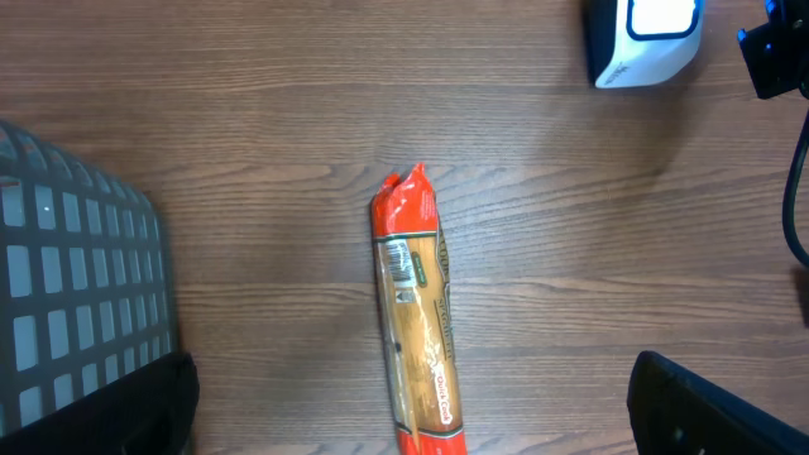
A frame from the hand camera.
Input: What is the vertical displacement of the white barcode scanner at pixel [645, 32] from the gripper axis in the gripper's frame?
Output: Up: 70 mm.
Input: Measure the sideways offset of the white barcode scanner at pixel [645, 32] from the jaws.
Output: Right: 230 mm.
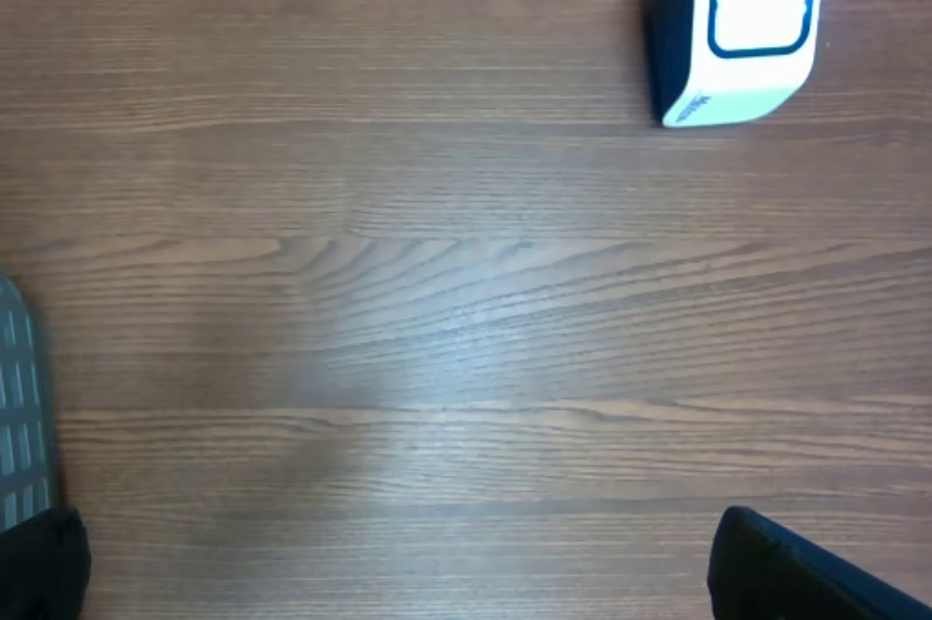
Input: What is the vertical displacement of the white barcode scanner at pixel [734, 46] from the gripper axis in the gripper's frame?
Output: Up: 70 mm.
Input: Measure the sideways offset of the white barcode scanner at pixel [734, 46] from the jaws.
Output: Right: 230 mm.
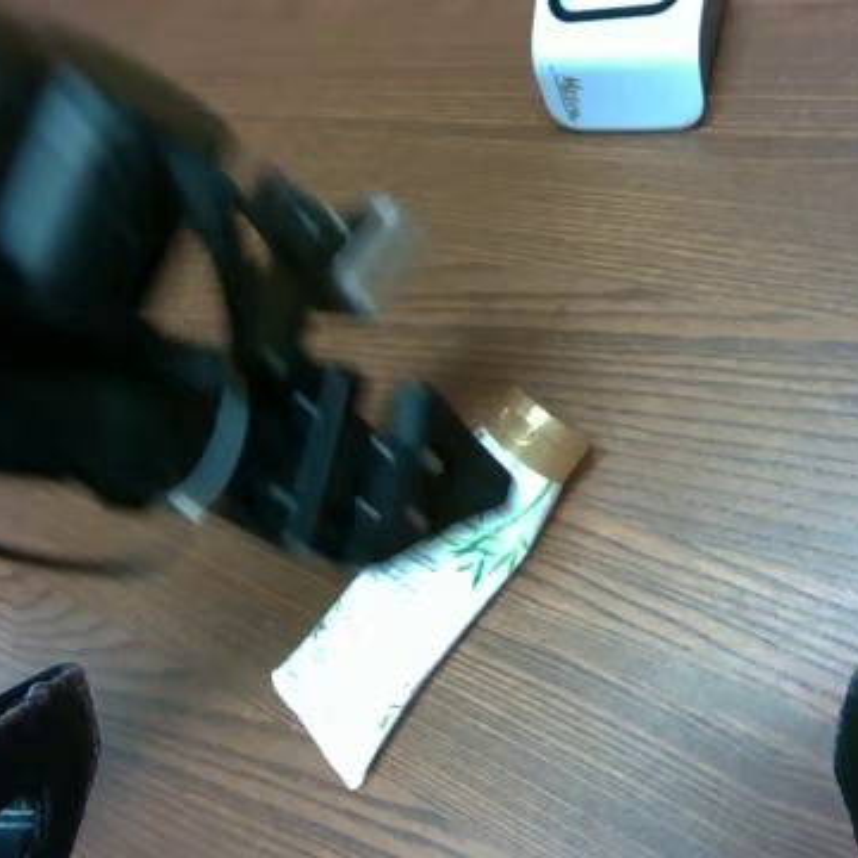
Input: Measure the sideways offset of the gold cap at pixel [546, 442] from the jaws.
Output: Right: 38 mm.
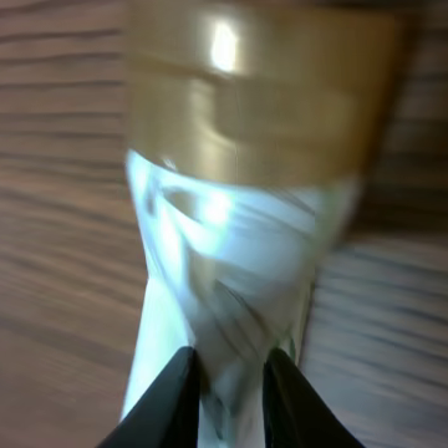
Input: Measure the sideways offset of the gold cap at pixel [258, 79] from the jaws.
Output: Right: 6 mm.
